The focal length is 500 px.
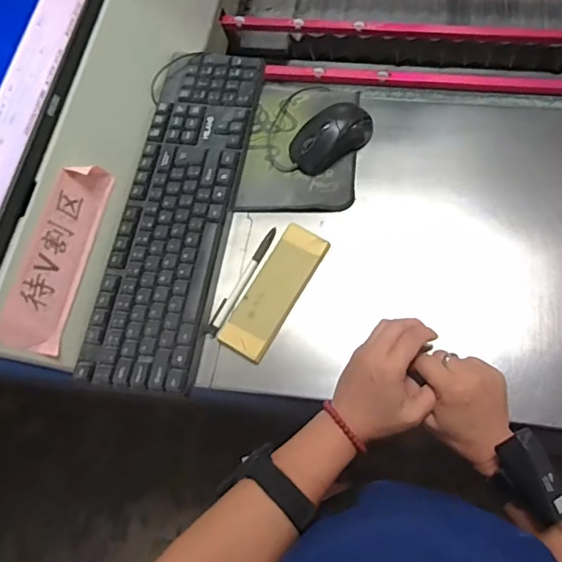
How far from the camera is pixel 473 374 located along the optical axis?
44.9cm

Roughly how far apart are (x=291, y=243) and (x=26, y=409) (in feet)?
4.335

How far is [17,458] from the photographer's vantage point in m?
1.577

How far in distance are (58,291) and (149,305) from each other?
0.088 m

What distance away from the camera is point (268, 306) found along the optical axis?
1.816 ft

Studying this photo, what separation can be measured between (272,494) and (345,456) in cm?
7.2

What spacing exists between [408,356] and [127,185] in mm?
383

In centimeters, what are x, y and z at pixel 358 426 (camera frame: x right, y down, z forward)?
(7.4, 13.3, 46.5)

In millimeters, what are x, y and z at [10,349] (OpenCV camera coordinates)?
(-244, 61, 508)

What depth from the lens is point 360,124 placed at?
0.597 m

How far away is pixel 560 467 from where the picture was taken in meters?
1.206

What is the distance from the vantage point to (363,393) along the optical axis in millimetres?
466

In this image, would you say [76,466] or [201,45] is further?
[76,466]

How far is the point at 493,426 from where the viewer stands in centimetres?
44.9

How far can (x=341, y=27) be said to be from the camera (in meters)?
0.807

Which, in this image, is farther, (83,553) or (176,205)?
(83,553)

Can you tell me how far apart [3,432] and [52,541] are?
1.097 feet

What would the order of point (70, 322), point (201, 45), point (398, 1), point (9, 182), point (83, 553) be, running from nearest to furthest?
1. point (9, 182)
2. point (70, 322)
3. point (201, 45)
4. point (398, 1)
5. point (83, 553)

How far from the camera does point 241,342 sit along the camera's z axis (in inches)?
21.64

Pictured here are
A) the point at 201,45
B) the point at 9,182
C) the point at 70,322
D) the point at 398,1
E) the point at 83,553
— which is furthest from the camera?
the point at 83,553

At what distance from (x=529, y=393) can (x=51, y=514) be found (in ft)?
4.744

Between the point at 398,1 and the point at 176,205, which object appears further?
the point at 398,1

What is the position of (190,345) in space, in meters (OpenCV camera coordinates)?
(-0.091, 0.066, 0.552)
